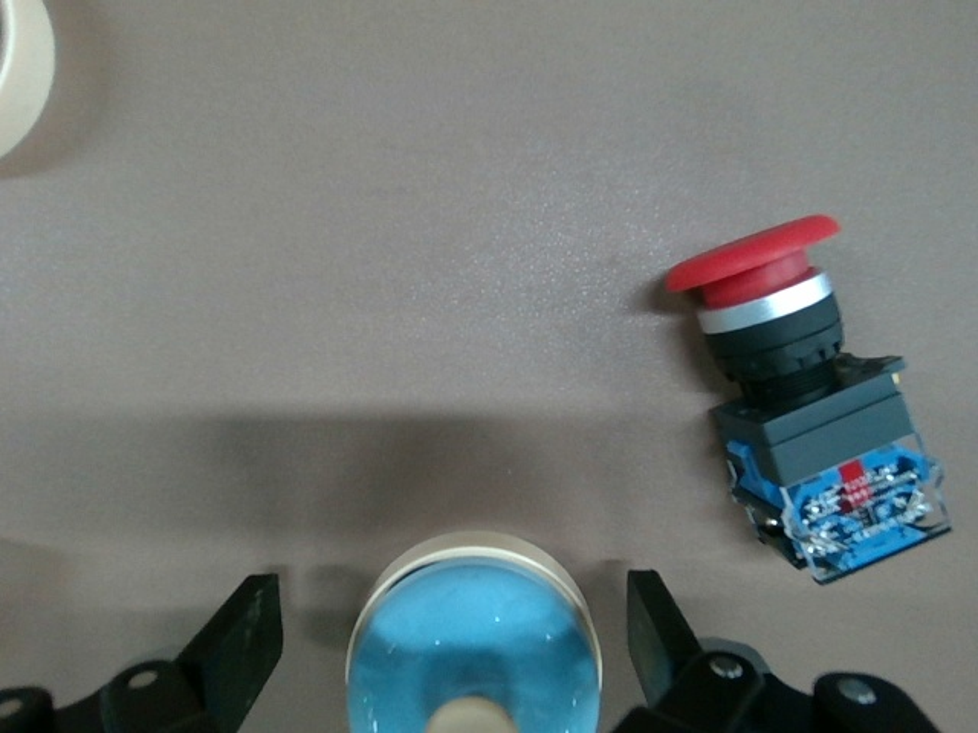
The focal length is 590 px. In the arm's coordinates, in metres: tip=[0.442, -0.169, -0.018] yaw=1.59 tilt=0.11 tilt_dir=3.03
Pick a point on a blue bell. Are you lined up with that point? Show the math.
Blue bell: at (474, 657)
Where the gripper would land: (453, 584)
Offset right in the picture: about 0.006 m
Offset up in the picture: about -0.002 m
Picture right, in the arm's axes = (cos(yaw), sin(yaw)) = (cos(1.59), sin(1.59)) = (-0.019, 1.000)
Picture up, in the arm's axes = (-sin(yaw), cos(yaw)) = (-1.000, -0.019)
Move = offset right * picture right + offset up * picture up = 0.006 * (-0.019, 1.000) + (-0.002) * (-1.000, -0.019) = (0.002, 0.006) m
Goal = tip + move = (0.442, -0.169) + (0.002, 0.006) = (0.444, -0.163) m
Length of the move = sqrt(0.002^2 + 0.006^2) = 0.006 m
Lined up (within 0.02 m)? 0.006 < 0.02, so yes
